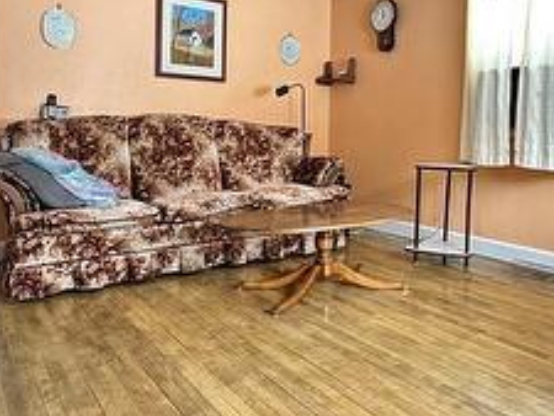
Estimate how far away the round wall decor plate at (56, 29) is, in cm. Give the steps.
Endpoints: (58, 3), (58, 49)
Physical size ≈ 32.3 cm
Size in the image = 49 − 3 = 46 px
Focal length ≈ 500 px
Distance from the camera = focal length × physical size ÷ size in the image = 500 × 32.3 ÷ 46 = 351.1 cm
